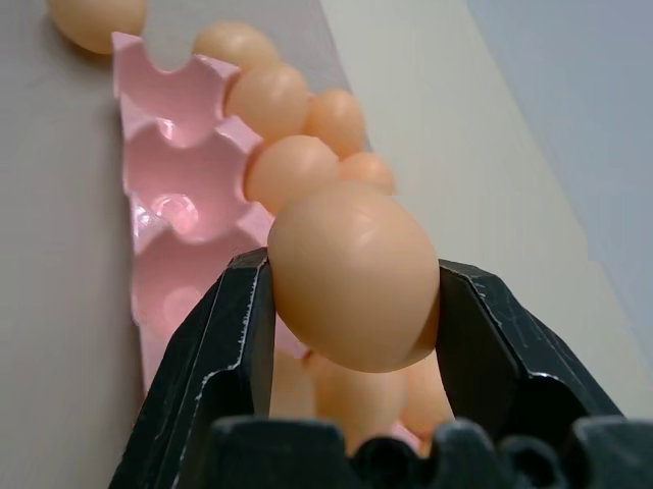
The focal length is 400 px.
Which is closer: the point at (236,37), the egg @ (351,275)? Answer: the egg @ (351,275)
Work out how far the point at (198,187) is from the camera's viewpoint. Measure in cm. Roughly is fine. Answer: 17 cm
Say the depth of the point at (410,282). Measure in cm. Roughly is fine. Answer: 8 cm
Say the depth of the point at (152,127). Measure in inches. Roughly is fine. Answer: 6 in
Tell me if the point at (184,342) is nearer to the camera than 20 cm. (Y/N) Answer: Y
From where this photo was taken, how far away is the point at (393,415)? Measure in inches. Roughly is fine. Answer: 6 in
